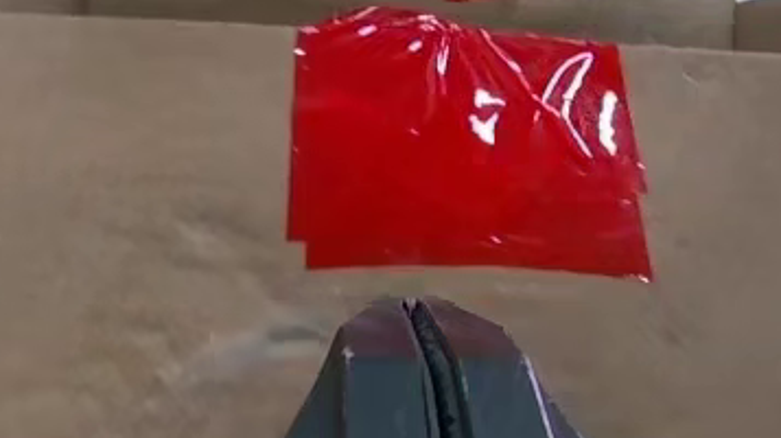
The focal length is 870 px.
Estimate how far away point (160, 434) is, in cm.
9.4
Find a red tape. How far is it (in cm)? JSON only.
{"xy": [469, 147], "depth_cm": 11.9}
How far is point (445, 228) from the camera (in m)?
0.112
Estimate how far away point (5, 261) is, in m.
0.105
